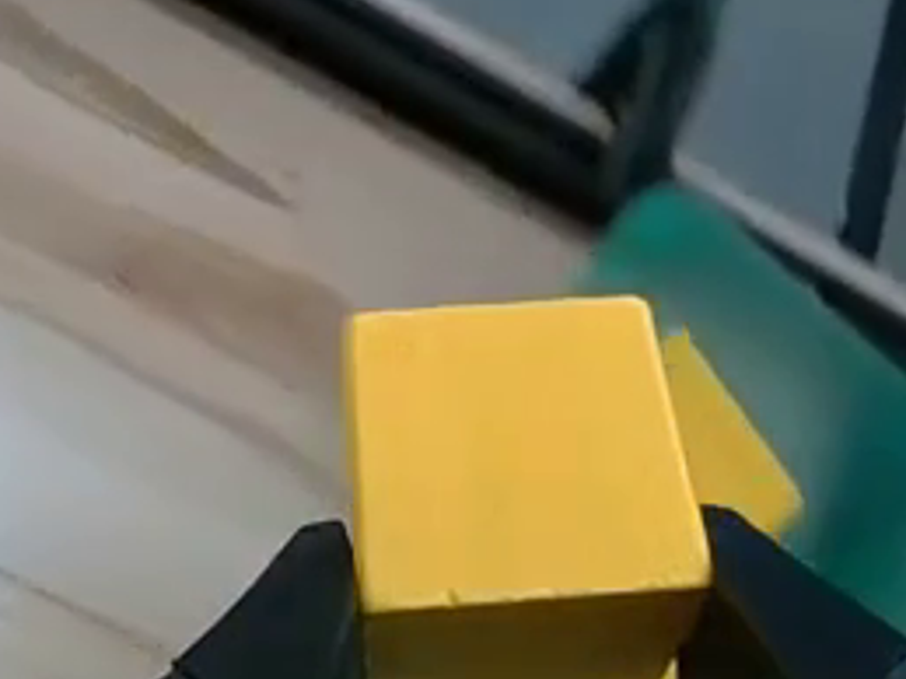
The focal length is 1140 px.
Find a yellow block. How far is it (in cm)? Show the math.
Position in the image: (529, 523)
Opposite edges: (356, 515), (694, 491)
Size in pixels = √((694 − 356)² + (515 − 491)²) = 339 px
True size ≈ 2.9 cm
Depth = focal length × true size ÷ size in pixels = 1140 × 2.9 ÷ 339 = 9.8 cm
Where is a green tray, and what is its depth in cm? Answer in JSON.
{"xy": [893, 533], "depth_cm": 31.3}
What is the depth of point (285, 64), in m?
0.35
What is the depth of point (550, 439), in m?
0.10
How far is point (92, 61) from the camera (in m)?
0.33
